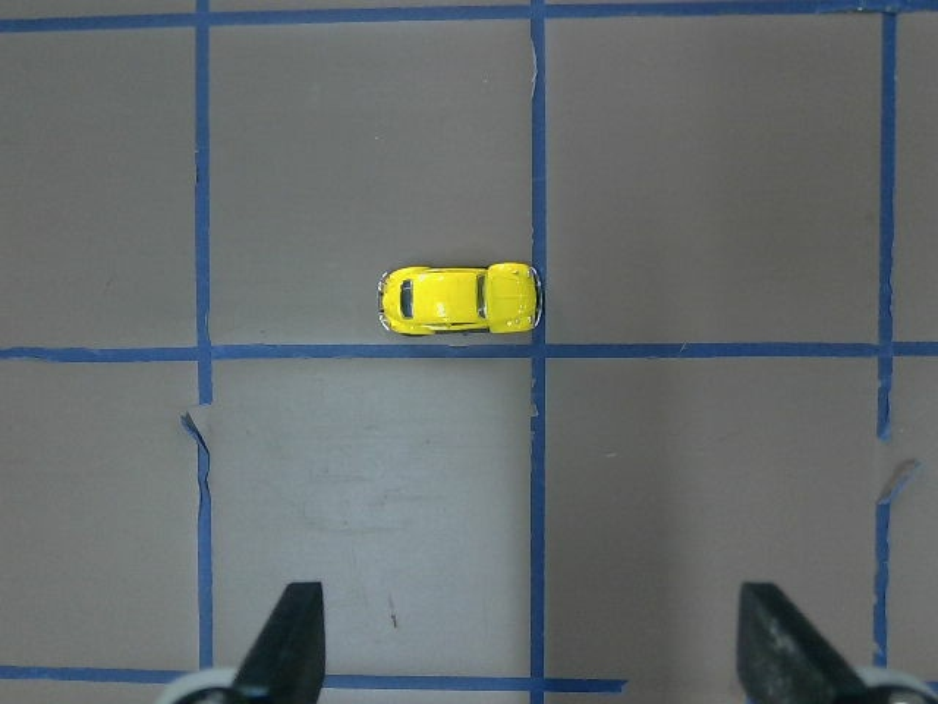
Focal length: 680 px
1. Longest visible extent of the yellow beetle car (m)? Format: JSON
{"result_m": 0.111}
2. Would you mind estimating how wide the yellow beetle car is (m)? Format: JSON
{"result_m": 0.041}
